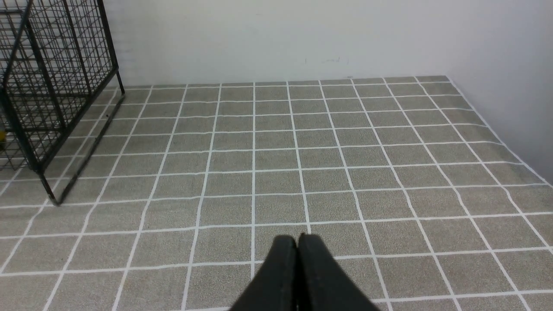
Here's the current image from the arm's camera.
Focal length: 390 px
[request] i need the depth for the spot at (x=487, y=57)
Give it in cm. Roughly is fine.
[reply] 57 centimeters
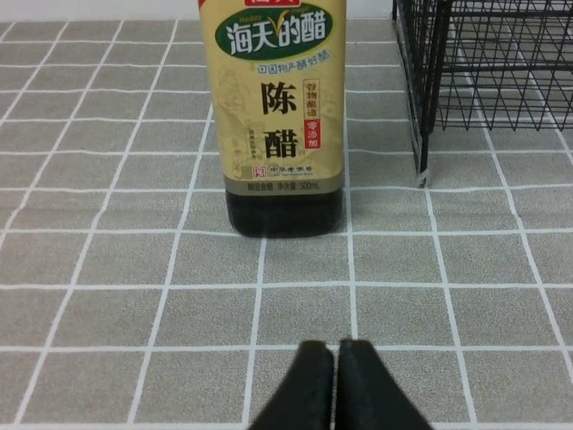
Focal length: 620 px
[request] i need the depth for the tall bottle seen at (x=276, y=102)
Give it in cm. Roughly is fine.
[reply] 29 centimeters
